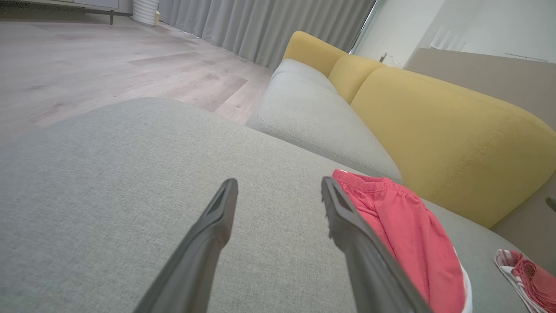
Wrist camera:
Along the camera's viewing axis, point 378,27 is 255.7 centimeters out.
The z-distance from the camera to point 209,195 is 25.1 centimeters.
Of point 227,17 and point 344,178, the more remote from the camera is point 227,17.
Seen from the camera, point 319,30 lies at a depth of 328.0 centimeters.
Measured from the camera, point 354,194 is 31.7 centimeters away.
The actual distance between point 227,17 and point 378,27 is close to 221.6 centimeters.
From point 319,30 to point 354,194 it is 370.7 centimeters.
